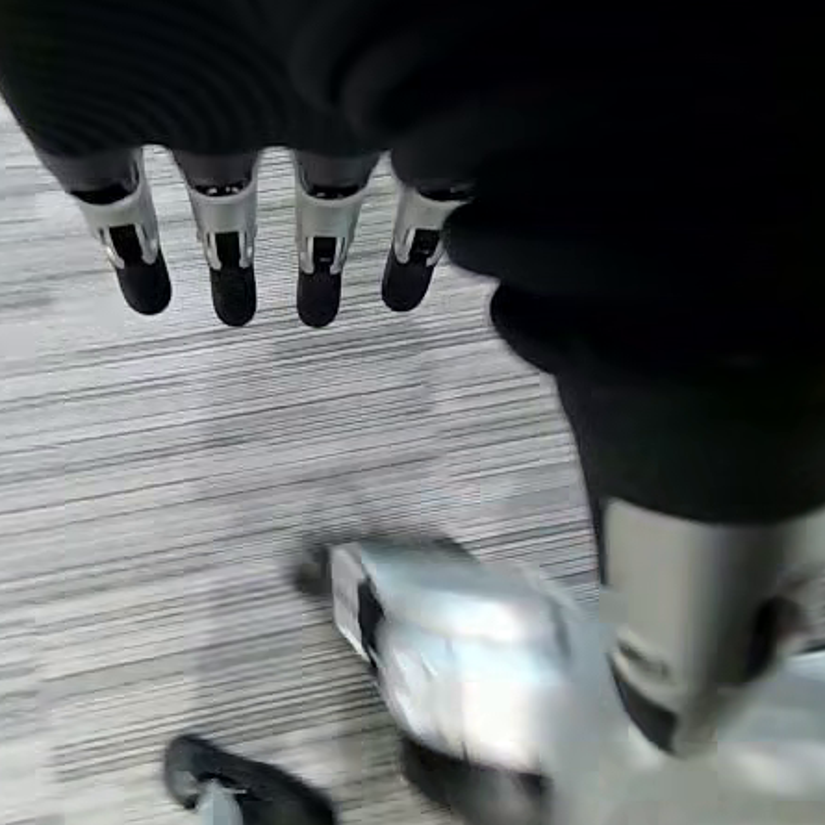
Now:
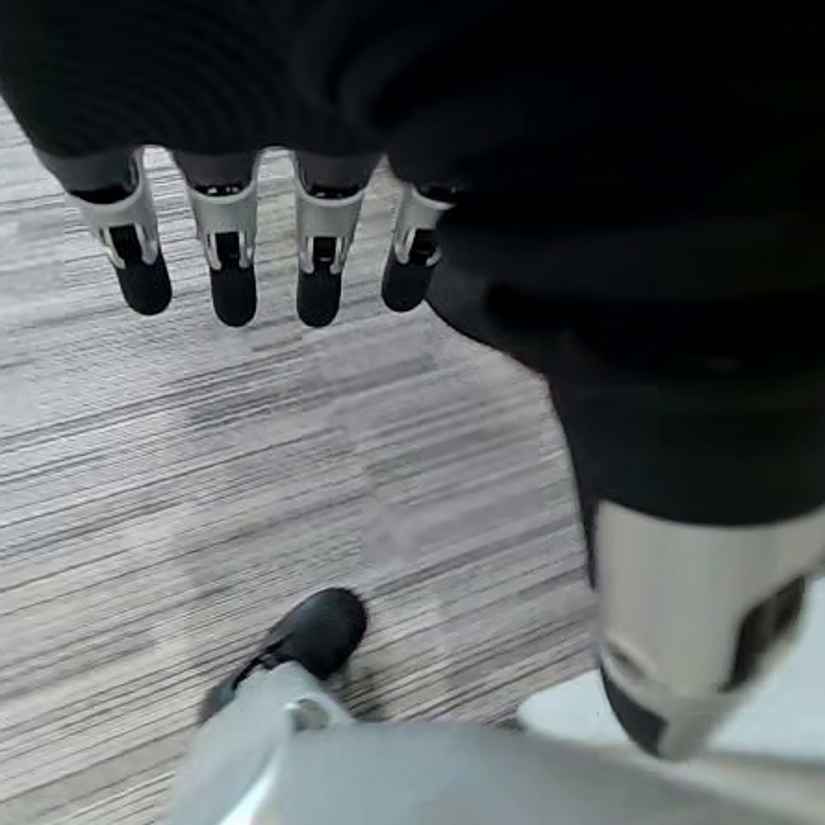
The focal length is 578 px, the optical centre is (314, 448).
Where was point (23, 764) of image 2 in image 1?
[106, 645]
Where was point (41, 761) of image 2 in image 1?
[121, 645]
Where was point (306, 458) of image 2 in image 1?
[381, 411]
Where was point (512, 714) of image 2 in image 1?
hidden
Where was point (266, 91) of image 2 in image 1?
on the gripper
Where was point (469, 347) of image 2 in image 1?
hidden
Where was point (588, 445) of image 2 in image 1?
on the gripper
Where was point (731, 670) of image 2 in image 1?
on the gripper
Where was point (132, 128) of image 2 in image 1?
on the gripper
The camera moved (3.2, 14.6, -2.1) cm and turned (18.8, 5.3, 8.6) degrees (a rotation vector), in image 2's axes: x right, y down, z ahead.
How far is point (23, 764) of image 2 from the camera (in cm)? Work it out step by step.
Same point in image 1: (106, 645)
Lens distortion: small
With the camera's turn undone = (106, 645) rotated by (-18.8, -5.3, -8.6) degrees = (48, 953)
Parallax in y = 953 - 764 = 189 px
Pixels from centre = 953 - 448 = 505 px
Depth = (focal length * move down - pixels from centre * move ahead) / parallax = (578 * 14.6 - 505 * (-2.1)) / 189 = (8438.8 - (-1060.5)) / 189 = 9499.3 / 189 = 50.3 cm
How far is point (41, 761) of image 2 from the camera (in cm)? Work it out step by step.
Same point in image 1: (121, 645)
Lens distortion: small
With the camera's turn undone = (121, 645) rotated by (-18.8, -5.3, -8.6) degrees = (68, 948)
Parallax in y = 948 - 761 = 187 px
Pixels from centre = 948 - 448 = 500 px
Depth = (focal length * move down - pixels from centre * move ahead) / parallax = (578 * 14.6 - 500 * (-2.1)) / 187 = (8438.8 - (-1050)) / 187 = 9488.8 / 187 = 50.7 cm
